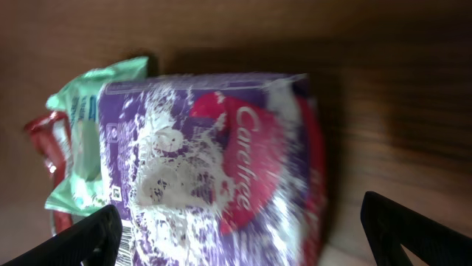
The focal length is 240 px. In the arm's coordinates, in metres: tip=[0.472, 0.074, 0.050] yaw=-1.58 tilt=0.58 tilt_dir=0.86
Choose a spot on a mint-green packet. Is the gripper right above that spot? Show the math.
Mint-green packet: at (76, 198)
Going straight down, the gripper lands at: (233, 219)
Gap right in the image ≈ -0.138 m
Gap up in the image ≈ -0.020 m (as if seen from straight overhead; perspective puts the point's pixel above the landing spot)
Image right, in the arm's axes = (cos(yaw), sin(yaw)) = (cos(-1.58), sin(-1.58)) = (-0.009, -1.000)
Image up, in the arm's axes = (-sin(yaw), cos(yaw)) = (1.000, -0.009)
Move = gap right · image right + gap up · image up = -0.138 · (-0.009, -1.000) + (-0.020) · (1.000, -0.009) = (-0.019, 0.138) m
Goal = tip + move = (0.472, 0.074) + (-0.019, 0.138) = (0.453, 0.212) m
Distance to move = √((-0.019)² + 0.138²) = 0.139 m
Lined up (within 0.02 m)? 0.139 ≥ 0.02, so no
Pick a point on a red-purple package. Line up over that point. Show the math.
Red-purple package: at (212, 156)
Going straight down, the gripper lands at: (233, 219)
Gap right in the image ≈ -0.010 m
Gap up in the image ≈ 0.025 m
Image right, in the arm's axes = (cos(yaw), sin(yaw)) = (cos(-1.58), sin(-1.58)) = (-0.009, -1.000)
Image up, in the arm's axes = (-sin(yaw), cos(yaw)) = (1.000, -0.009)
Move = gap right · image right + gap up · image up = -0.010 · (-0.009, -1.000) + 0.025 · (1.000, -0.009) = (0.025, 0.010) m
Goal = tip + move = (0.472, 0.074) + (0.025, 0.010) = (0.497, 0.084) m
Distance to move = √(0.025² + 0.010²) = 0.027 m
Lined up to begin with (within 0.02 m)? 0.027 ≥ 0.02, so no
